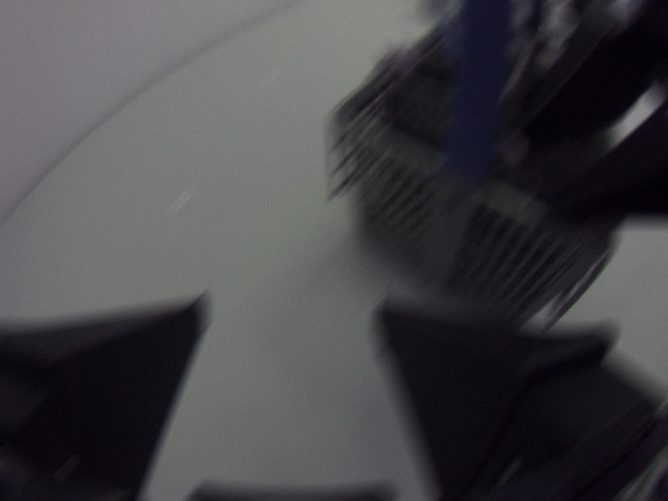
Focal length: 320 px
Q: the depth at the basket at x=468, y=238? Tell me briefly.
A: Looks like 14.7 centimetres.
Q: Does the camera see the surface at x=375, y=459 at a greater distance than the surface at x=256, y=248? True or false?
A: false
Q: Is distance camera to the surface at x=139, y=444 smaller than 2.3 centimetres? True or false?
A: false
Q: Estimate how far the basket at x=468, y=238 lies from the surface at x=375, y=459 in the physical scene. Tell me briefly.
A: roughly 14.5 centimetres
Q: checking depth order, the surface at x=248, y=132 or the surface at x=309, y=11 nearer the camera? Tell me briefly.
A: The surface at x=248, y=132, by the look of it.
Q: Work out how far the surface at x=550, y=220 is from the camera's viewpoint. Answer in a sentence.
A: The camera is 10.6 centimetres from the surface at x=550, y=220.
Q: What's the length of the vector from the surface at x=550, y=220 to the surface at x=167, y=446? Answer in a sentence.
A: I'd say 27.3 centimetres.
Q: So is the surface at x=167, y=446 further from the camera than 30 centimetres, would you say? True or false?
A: false
